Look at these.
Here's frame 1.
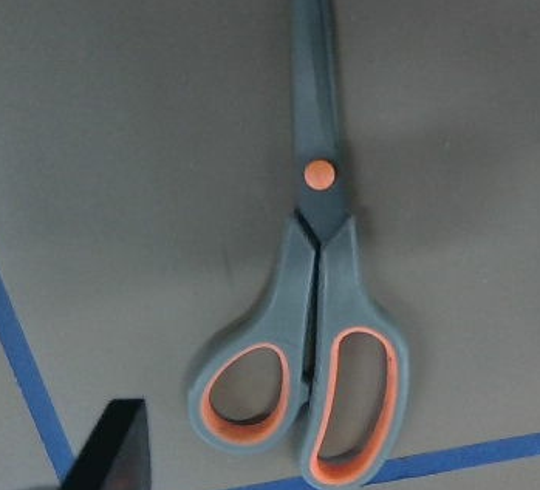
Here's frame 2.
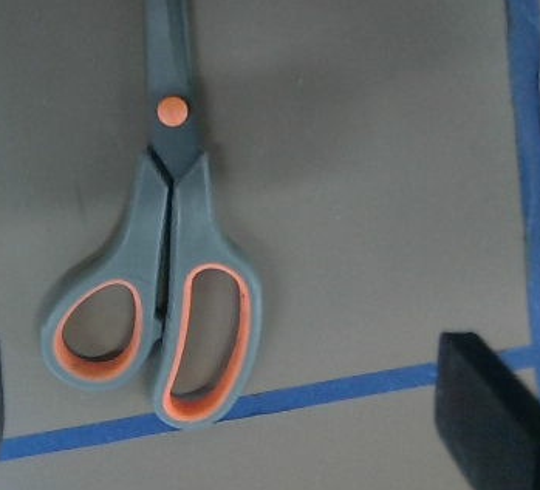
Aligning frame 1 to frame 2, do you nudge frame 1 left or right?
left
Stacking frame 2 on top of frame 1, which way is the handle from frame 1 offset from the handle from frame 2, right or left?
right
